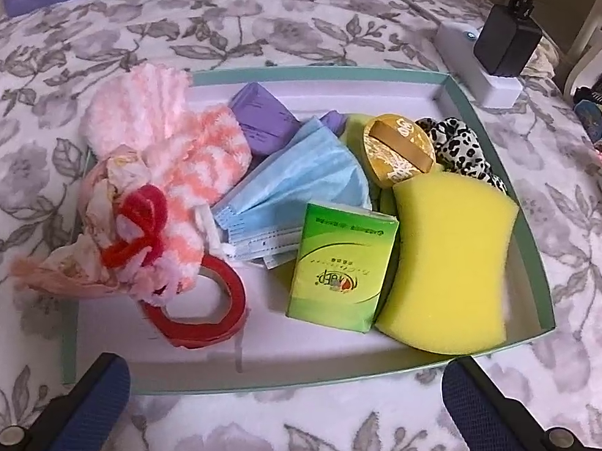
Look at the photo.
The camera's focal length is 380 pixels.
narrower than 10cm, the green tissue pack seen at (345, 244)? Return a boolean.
True

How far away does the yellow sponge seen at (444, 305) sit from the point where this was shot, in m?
~0.184m

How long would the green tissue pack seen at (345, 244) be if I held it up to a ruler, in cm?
~6.5cm

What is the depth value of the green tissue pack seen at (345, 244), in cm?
~18.6cm

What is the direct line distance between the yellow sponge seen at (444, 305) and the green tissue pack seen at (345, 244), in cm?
~6.3cm

